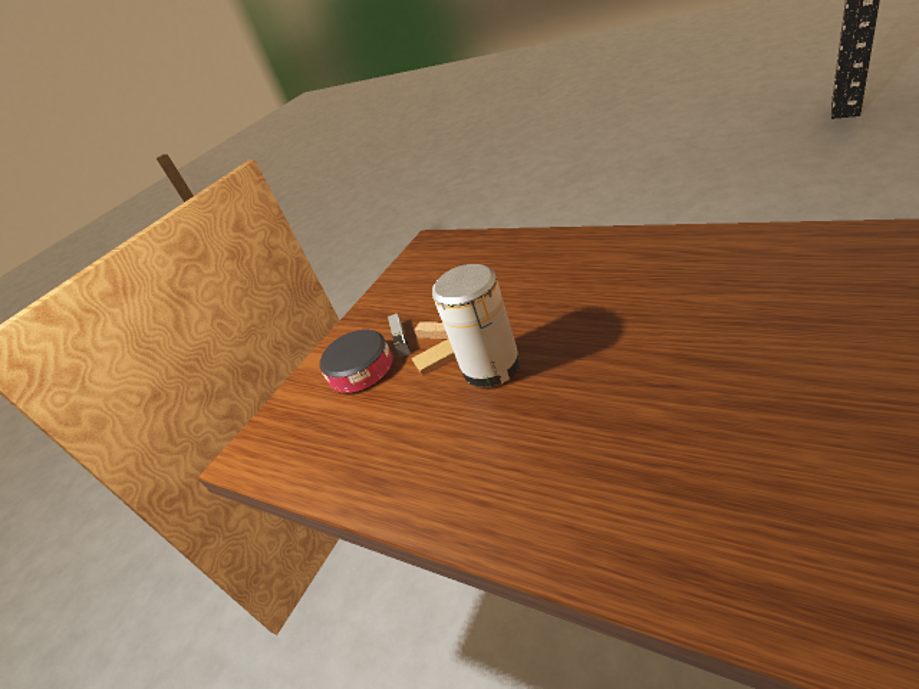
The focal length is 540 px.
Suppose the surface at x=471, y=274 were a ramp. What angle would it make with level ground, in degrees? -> 0
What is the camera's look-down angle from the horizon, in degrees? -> 37
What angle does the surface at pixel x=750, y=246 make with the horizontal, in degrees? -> 0
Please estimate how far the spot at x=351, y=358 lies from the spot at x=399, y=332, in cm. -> 7
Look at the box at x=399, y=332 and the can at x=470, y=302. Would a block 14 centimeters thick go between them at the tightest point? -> No
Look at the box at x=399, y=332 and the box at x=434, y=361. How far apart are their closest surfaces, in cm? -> 2
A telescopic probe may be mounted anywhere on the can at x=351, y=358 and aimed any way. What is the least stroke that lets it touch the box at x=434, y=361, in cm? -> 3
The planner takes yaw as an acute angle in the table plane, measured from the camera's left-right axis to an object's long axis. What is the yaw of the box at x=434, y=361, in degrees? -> 25
